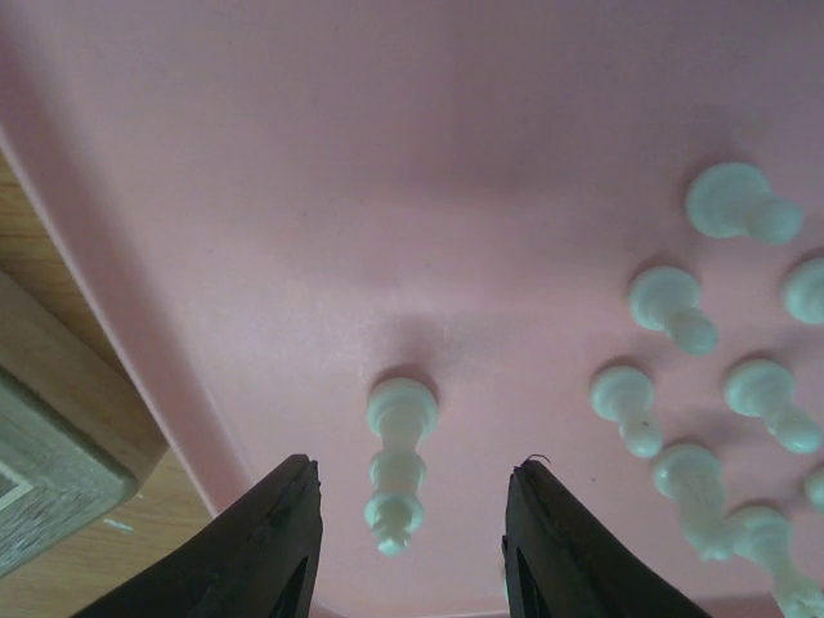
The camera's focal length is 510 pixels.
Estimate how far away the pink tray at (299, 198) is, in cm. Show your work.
Real size ≈ 16.4 cm
Edges: (94, 308), (780, 308)
Apparent size = 780 - 94 = 686 px
Distance = focal length * real size / apparent size = 510 * 16.4 / 686 = 12.2 cm
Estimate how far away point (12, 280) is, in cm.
13.4
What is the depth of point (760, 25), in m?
0.095
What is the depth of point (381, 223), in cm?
11.8
